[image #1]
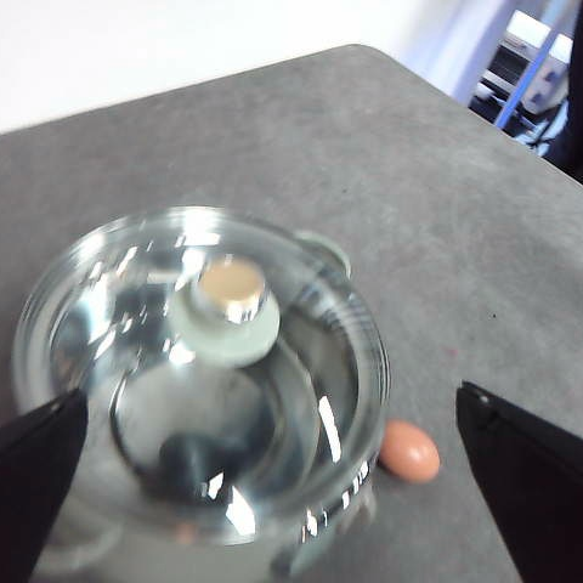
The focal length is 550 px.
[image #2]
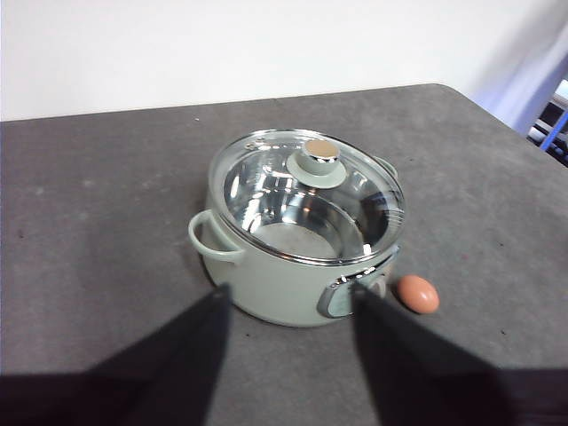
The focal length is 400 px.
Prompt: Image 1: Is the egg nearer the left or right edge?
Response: Right.

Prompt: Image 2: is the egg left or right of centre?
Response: Right.

